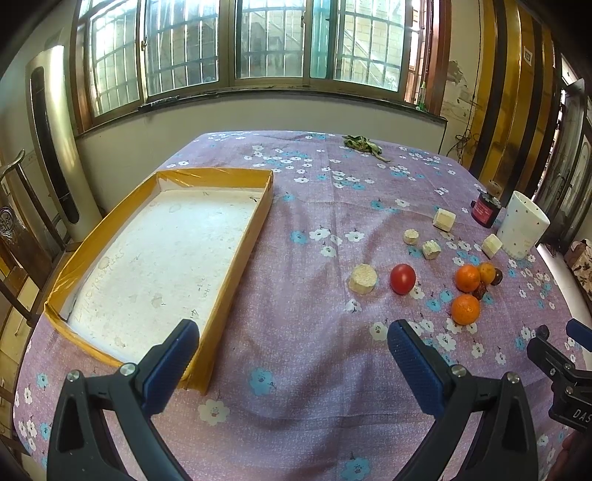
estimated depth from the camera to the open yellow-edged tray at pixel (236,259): 8 in
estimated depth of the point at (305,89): 41 in
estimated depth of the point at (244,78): 42 in
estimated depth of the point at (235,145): 20 in
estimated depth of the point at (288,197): 14 in
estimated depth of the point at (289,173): 17 in
